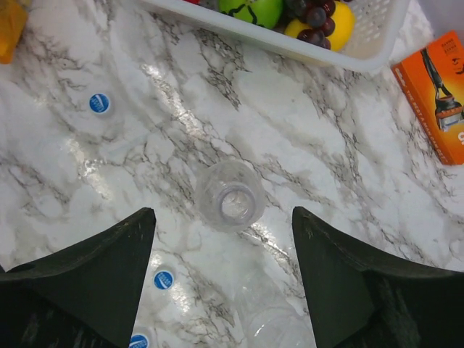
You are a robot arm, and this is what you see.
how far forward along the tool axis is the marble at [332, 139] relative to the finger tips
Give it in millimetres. 228 millimetres
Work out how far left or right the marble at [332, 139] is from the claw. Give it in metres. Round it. 0.15 metres to the right
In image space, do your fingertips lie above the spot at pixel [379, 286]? Yes
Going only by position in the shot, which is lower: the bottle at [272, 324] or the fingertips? The bottle at [272, 324]
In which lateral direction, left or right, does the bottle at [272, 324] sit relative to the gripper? Right
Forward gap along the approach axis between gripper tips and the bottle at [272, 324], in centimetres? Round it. 2 centimetres
